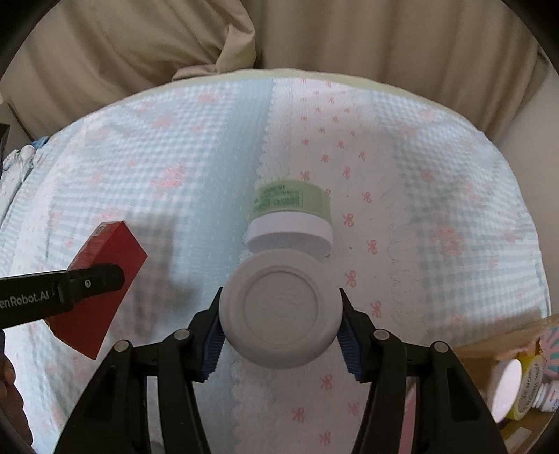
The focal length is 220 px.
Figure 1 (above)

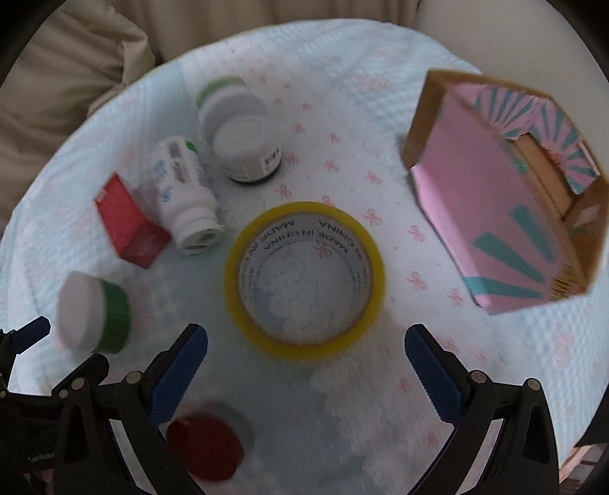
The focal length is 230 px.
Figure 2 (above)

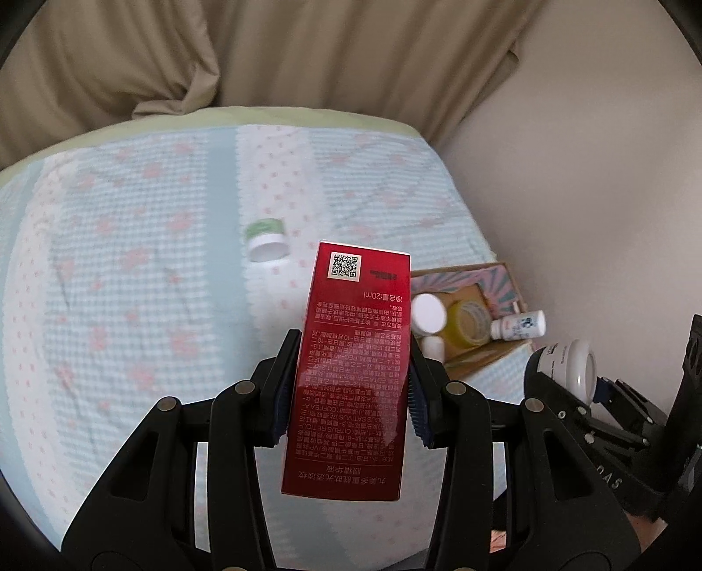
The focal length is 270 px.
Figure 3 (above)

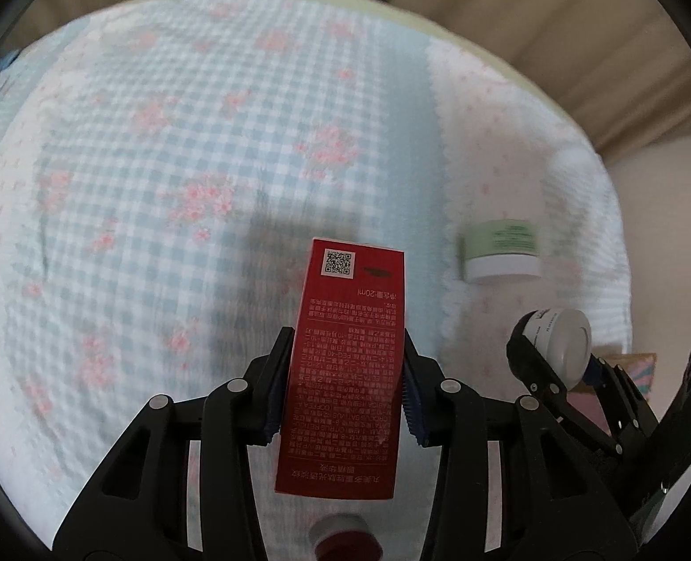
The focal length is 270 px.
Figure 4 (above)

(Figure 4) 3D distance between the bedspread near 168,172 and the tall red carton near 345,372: 18.7 centimeters.
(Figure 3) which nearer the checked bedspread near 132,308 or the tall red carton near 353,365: The tall red carton.
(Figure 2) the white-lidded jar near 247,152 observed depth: 16.2 centimeters.
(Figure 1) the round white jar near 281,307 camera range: 8.8 centimeters.
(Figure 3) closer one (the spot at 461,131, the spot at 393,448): The spot at 393,448.
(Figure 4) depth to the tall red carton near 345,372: 8.8 centimeters.
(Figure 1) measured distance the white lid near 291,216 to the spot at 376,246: 10.1 centimeters.
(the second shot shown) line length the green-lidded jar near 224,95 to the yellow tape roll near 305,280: 16.9 centimeters.
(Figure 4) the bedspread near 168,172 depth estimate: 16.0 centimeters.
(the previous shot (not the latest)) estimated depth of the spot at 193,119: 50.0 centimeters.
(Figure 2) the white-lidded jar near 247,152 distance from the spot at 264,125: 3.0 centimeters.
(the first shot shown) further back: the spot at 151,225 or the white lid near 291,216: The spot at 151,225.
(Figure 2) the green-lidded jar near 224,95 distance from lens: 15.4 centimeters.
